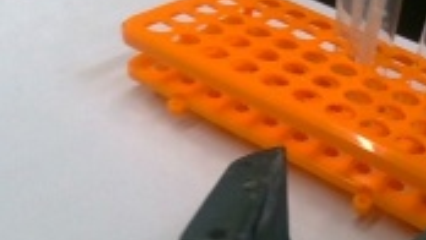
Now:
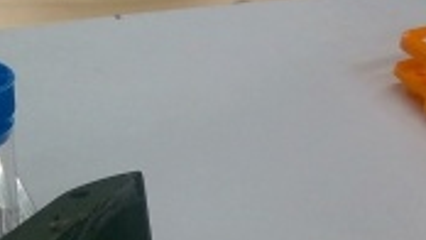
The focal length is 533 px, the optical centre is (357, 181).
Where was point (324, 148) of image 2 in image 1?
[24, 198]
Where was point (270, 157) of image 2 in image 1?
out of view
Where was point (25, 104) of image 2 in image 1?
out of view
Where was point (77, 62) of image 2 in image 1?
out of view
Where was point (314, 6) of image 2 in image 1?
out of view
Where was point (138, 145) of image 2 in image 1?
out of view
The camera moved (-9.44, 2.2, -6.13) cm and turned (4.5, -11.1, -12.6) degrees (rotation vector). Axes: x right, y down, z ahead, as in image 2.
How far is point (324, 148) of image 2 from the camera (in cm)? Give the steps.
In image 1: (24, 198)
Lens distortion: small
Corrected for the turn = (24, 198) rotated by (-4.5, 11.1, 12.6) degrees = (152, 180)
Shift in x = 152 − 324 = -172 px
Pixels from centre = 152 − 357 = -205 px
Depth = (focal length × move right − pixels from centre × move ahead) / shift = (533 × (-9.44) − (-205) × (-6.13)) / (-172) = (-5031.52 − 1256.65) / (-172) = -6288.17 / (-172) = 36.6 cm
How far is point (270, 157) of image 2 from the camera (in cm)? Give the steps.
In image 1: out of view, so can't triangulate
Estimated depth ≈ 34.0 cm
